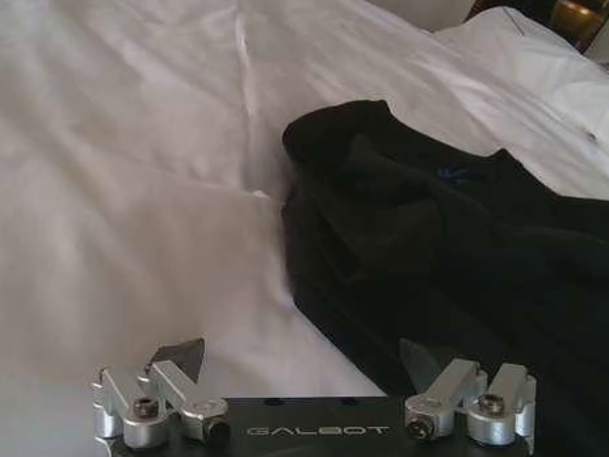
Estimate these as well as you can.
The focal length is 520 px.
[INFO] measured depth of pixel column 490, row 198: 507 mm.
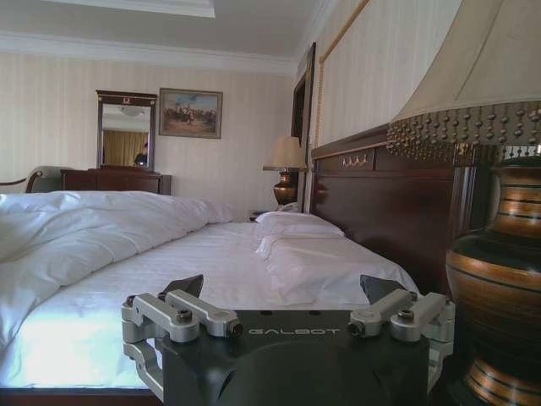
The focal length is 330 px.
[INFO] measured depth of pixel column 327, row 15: 2803 mm.
